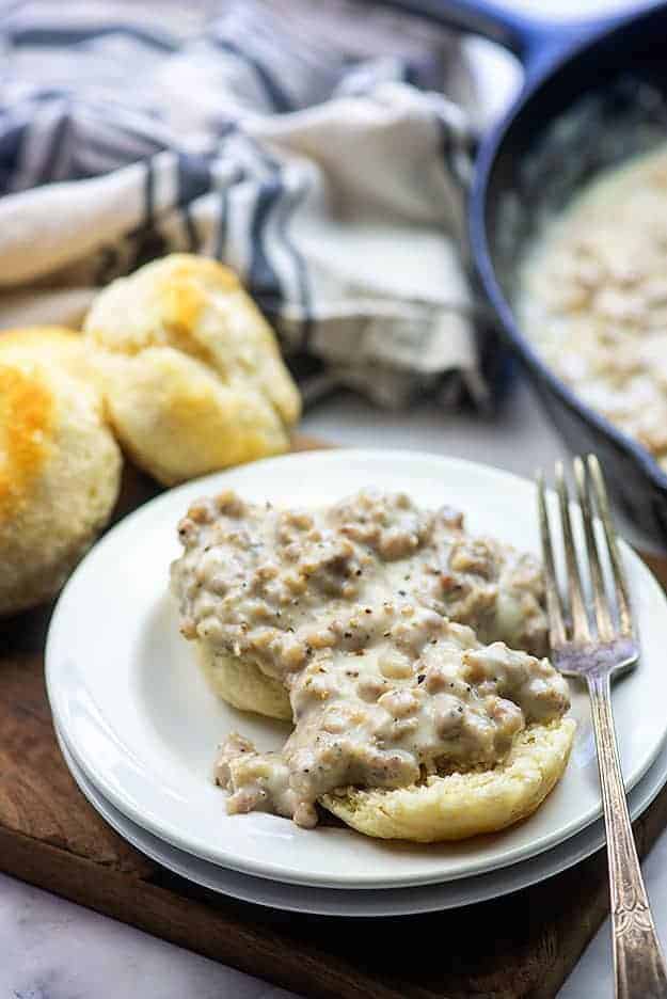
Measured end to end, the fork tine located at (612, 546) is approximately 5cm.
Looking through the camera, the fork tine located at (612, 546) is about 55cm away.
